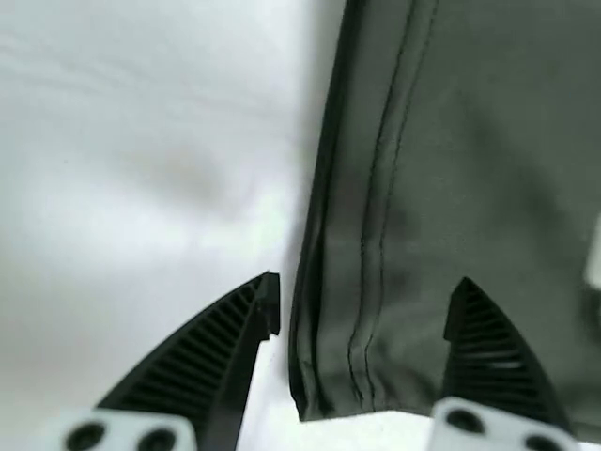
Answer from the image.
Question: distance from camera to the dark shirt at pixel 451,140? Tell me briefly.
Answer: 122mm from the camera.

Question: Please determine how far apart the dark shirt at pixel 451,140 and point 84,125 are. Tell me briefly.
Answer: It's about 106mm.

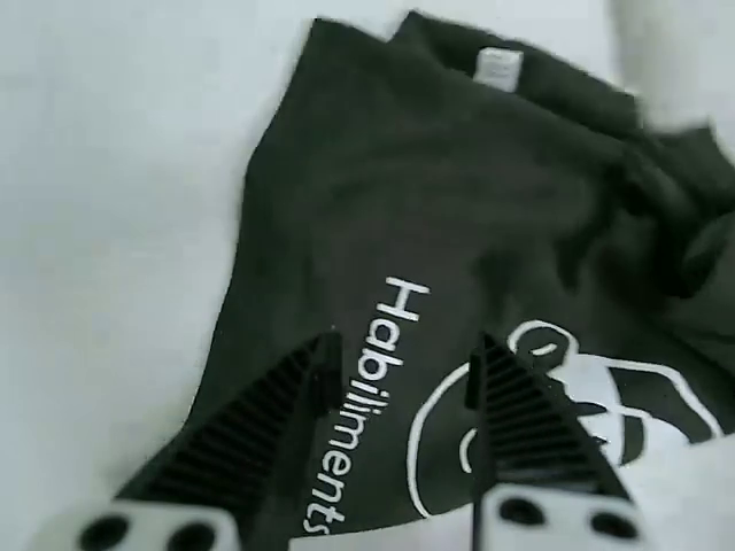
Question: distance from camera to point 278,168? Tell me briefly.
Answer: 239mm from the camera.

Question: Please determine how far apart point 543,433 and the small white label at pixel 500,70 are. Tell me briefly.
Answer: It's about 172mm.

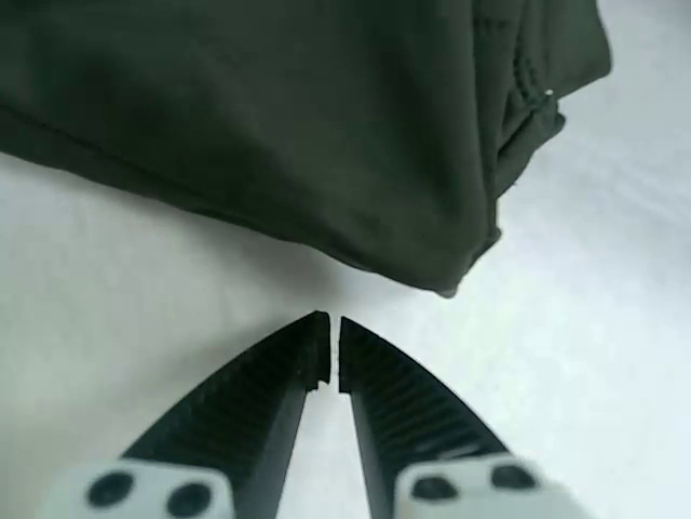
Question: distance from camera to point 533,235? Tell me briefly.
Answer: 137mm from the camera.

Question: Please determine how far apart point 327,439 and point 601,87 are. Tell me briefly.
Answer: It's about 124mm.

